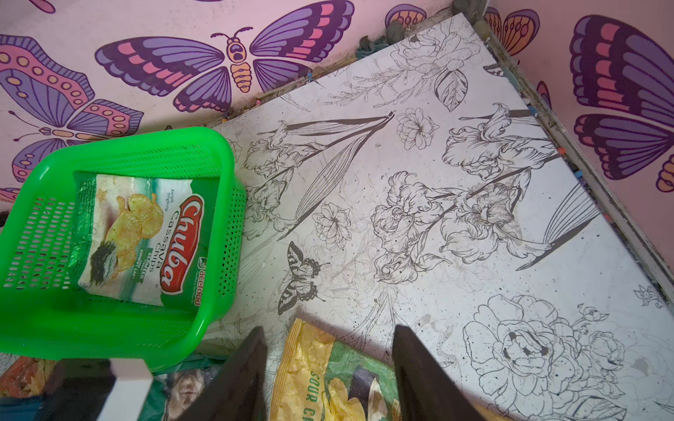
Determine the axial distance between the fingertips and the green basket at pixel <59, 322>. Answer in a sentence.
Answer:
The forward distance from the fingertips along the tool axis to the green basket at pixel <59, 322> is 15.3 cm.
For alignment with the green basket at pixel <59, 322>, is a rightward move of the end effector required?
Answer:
no
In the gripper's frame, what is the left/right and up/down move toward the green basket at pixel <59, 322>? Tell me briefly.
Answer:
Shift 36.6 cm to the left and 18.4 cm down.
